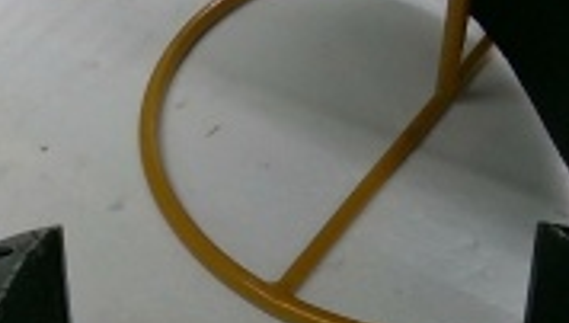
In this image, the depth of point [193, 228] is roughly 15.2 centimetres.
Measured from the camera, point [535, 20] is 14.5 centimetres away.
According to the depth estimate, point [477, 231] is 15.2 centimetres from the camera.
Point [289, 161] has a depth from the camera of 17.1 centimetres.
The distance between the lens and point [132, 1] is 23.1 centimetres.
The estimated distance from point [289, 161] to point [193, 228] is 3.2 centimetres.
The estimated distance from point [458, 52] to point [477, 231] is 4.6 centimetres.
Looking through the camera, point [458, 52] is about 17.3 centimetres away.
